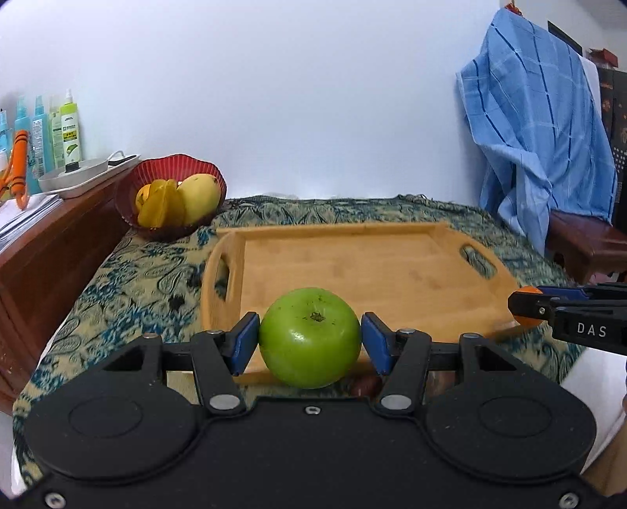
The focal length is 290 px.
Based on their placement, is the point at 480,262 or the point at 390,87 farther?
the point at 390,87

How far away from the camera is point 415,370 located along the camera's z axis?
74 millimetres

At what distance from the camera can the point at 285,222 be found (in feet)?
1.71

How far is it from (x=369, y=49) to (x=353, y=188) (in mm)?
387

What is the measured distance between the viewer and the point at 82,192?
402 millimetres

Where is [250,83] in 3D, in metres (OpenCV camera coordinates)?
(-0.149, -0.399, 0.625)

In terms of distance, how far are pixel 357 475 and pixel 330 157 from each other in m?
0.75

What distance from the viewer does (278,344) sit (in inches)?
5.28

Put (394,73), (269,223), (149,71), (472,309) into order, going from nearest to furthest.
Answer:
1. (472,309)
2. (269,223)
3. (149,71)
4. (394,73)

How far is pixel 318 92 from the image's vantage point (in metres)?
0.66

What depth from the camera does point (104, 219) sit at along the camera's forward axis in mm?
463

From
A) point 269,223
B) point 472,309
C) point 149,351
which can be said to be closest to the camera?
point 149,351

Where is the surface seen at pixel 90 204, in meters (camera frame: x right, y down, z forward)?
(-0.390, -0.075, 0.404)

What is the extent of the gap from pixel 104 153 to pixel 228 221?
492 mm

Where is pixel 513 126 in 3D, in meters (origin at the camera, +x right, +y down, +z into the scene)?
(0.580, -0.345, 0.638)

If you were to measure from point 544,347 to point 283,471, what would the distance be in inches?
14.40

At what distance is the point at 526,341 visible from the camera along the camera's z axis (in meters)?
0.27

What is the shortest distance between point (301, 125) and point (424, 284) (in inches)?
20.42

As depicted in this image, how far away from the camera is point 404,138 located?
741 millimetres

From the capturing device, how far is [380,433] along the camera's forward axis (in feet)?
0.17

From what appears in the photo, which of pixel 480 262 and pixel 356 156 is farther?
pixel 356 156

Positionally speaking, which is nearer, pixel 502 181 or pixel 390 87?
pixel 390 87

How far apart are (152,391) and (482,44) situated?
1.02 metres
